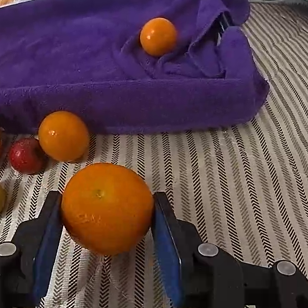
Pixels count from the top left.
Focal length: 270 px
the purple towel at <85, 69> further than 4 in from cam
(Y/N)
Y

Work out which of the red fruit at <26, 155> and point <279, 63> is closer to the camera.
red fruit at <26, 155>

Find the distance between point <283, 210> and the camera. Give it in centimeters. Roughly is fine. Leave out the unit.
14

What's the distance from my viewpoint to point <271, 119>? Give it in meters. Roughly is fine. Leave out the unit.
0.18

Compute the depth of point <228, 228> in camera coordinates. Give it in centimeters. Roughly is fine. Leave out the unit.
13

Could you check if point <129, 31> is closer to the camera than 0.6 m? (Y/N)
Y

